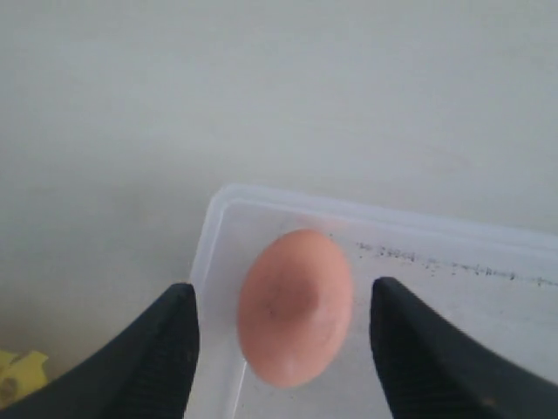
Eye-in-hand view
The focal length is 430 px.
What's the camera depth reading for the egg at column 296, row 305? Answer in mm.
148 mm
Give the horizontal offset in the image from the fingertips to the egg at column 296, row 305. Answer in mm.
5 mm to the right
